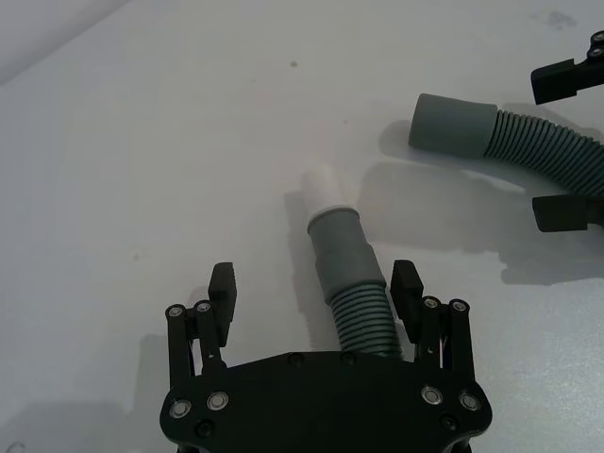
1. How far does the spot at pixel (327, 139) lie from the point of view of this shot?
17.2 cm
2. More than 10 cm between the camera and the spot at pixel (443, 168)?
Yes
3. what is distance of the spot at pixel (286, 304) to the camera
13.2 cm
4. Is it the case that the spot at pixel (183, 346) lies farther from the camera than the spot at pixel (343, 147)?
No
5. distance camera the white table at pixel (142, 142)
16.5 cm
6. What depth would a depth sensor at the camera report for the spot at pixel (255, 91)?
18.5 cm
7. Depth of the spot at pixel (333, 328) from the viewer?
12.9 cm
